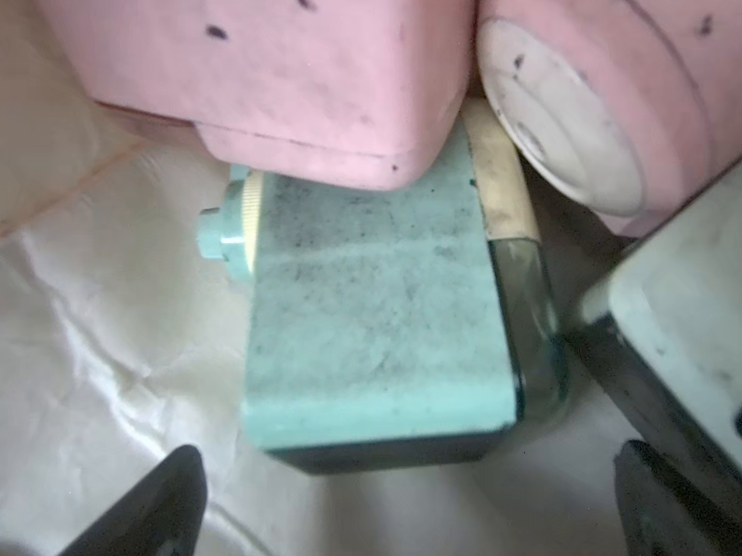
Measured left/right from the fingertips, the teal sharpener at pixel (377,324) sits 0.6 centimeters to the left.
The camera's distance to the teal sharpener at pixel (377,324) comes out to 8.5 centimeters.
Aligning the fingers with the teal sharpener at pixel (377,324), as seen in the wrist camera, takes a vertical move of 3.3 centimeters up.
